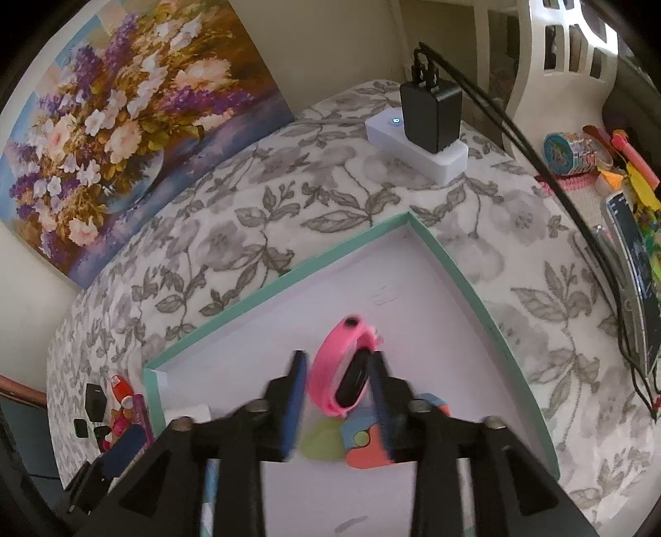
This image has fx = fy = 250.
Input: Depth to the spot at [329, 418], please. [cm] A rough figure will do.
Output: 16
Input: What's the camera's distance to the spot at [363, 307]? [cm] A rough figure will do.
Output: 19
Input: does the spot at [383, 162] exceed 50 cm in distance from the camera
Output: No
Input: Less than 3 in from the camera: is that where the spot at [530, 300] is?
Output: No
